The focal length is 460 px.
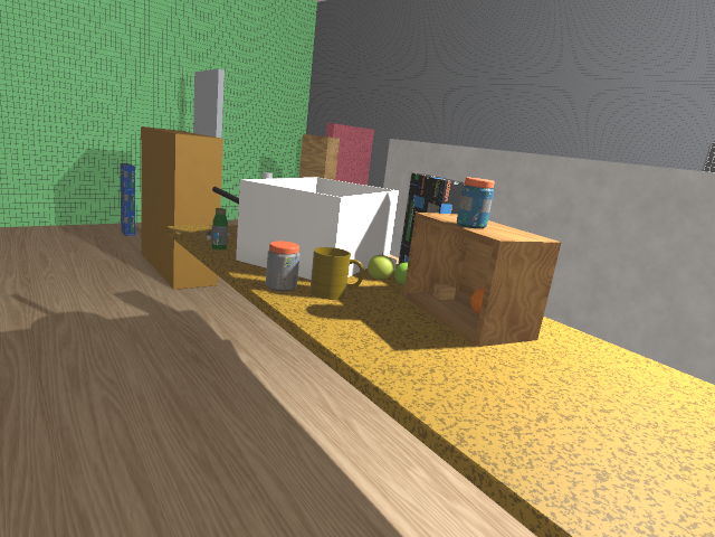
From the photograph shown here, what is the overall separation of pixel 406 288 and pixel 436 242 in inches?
5.22

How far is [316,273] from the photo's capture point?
104.4cm

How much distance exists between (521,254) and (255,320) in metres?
1.932

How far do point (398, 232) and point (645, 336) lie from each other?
104.8 cm

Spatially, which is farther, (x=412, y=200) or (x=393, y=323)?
(x=412, y=200)

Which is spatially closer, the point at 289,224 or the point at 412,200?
the point at 289,224

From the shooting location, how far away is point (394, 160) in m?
2.029

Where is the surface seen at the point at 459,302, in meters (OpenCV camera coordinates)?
(0.244, 0.081, 1.094)

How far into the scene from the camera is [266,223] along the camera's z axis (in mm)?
1199

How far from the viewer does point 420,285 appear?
112.8cm

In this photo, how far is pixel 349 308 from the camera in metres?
1.010

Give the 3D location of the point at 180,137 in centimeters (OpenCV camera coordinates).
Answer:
(-101.7, -75.4, 263.8)

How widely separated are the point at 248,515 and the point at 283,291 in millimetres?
670

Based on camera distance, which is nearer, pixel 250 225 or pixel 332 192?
pixel 250 225

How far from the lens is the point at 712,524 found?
1.639 feet

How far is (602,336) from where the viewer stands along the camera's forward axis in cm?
135.6

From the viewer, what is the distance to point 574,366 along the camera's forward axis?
2.808ft
